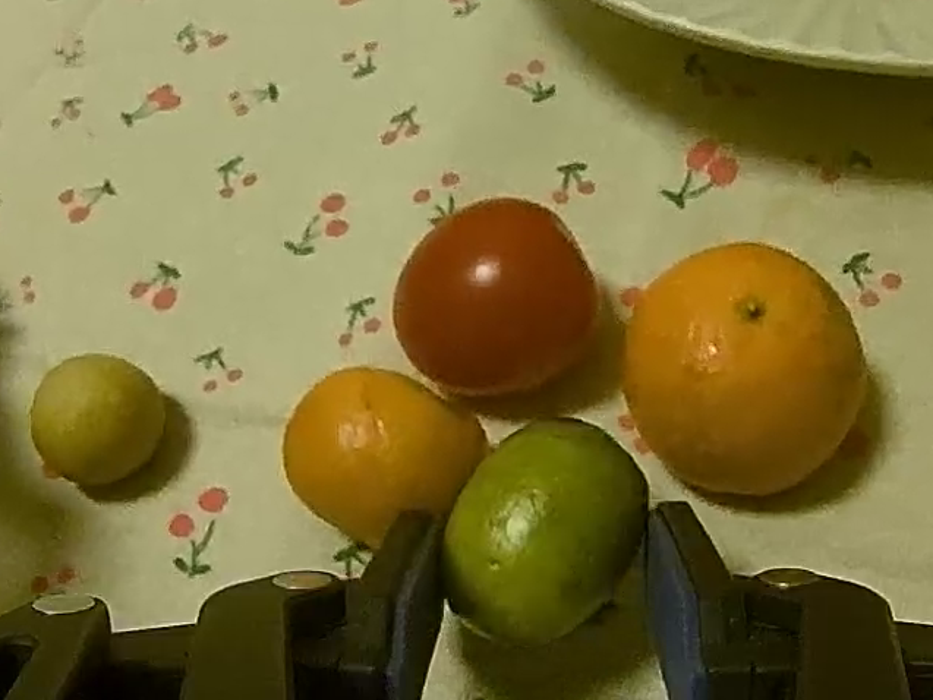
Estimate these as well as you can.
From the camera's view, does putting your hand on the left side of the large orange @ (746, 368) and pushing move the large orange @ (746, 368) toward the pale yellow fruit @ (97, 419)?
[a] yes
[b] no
[b] no
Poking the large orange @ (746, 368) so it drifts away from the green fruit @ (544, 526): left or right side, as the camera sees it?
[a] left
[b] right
[a] left
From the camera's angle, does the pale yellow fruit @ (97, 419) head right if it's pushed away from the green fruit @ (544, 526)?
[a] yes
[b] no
[b] no
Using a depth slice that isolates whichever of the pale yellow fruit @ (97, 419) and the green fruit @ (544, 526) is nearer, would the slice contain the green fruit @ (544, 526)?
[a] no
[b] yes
[b] yes
